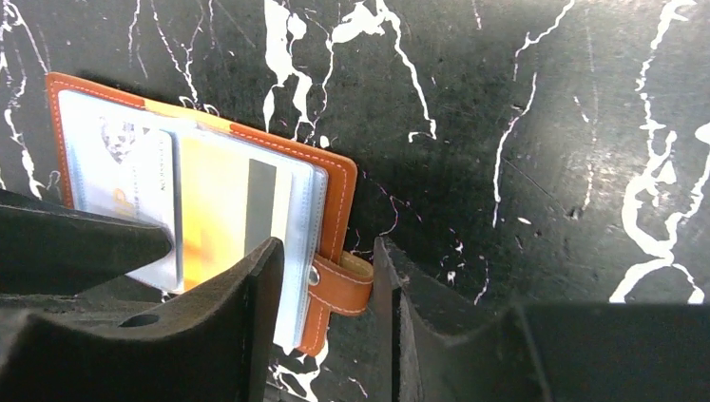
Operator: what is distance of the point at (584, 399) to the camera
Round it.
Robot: I'd estimate 1 inch.
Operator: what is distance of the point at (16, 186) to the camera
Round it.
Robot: I'd estimate 10 inches.
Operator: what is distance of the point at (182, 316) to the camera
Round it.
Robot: I'd estimate 3 inches.
